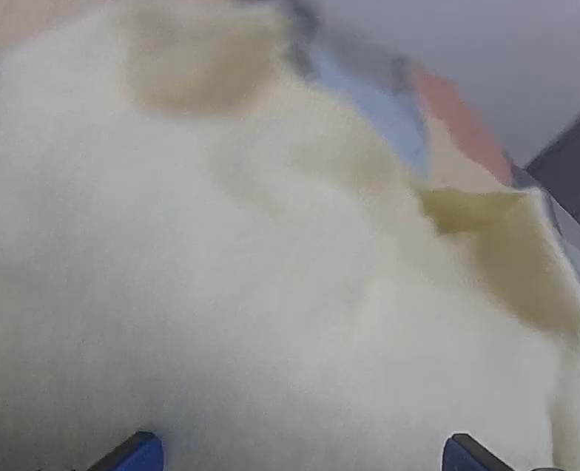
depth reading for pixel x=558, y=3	1.67 meters
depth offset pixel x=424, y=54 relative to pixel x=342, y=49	1.04 meters
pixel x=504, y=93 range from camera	1.91 meters
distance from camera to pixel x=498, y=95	1.92 meters
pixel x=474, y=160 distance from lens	0.83 meters
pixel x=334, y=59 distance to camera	0.77 meters
